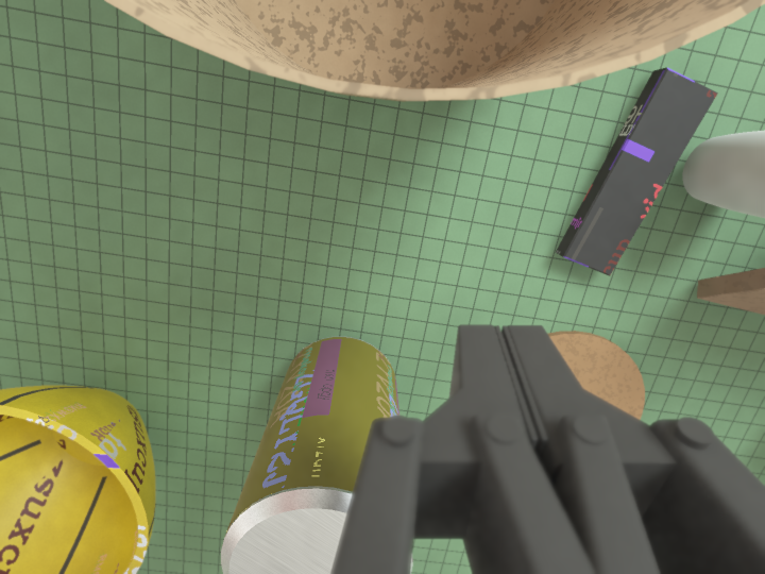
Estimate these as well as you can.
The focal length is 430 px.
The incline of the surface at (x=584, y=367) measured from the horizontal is 0°.
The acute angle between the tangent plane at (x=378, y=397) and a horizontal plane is 90°.
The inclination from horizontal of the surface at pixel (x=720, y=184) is 88°.
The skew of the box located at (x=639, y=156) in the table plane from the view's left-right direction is 68°.
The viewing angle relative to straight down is 19°.
